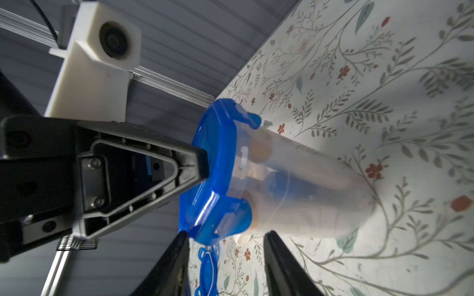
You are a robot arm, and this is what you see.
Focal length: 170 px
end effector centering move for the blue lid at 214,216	0.008 meters to the left, then 0.022 meters up
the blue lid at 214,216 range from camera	0.082 meters
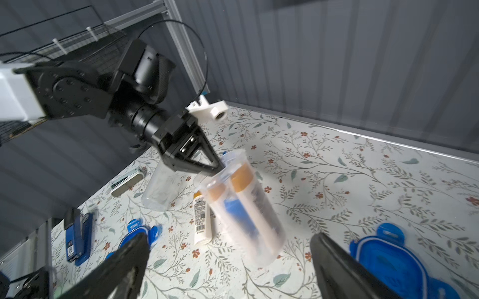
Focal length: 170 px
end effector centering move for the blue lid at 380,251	0.235 meters to the right, then 0.172 meters down
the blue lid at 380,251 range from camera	0.268 meters
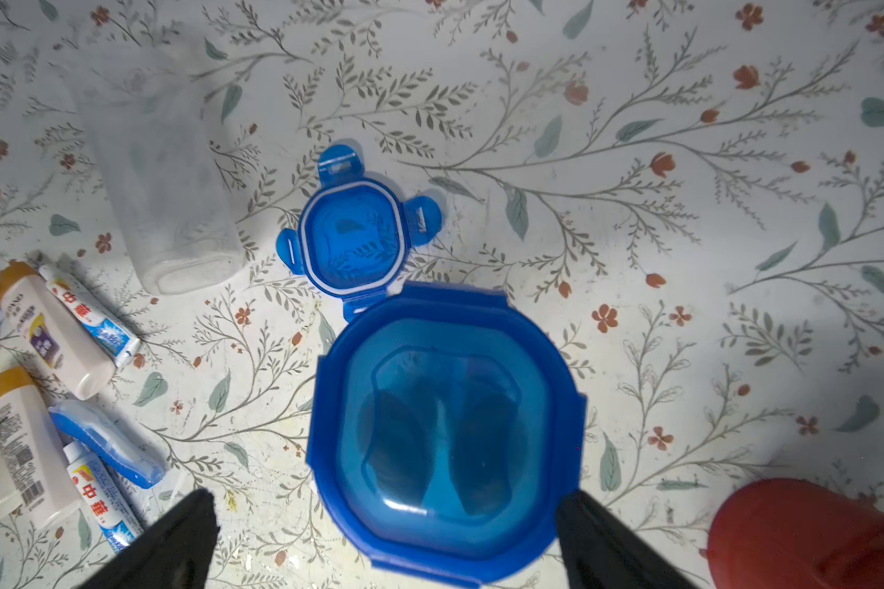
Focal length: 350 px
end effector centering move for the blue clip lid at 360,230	0.027 meters to the left, then 0.017 meters up
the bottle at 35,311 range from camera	0.279 meters
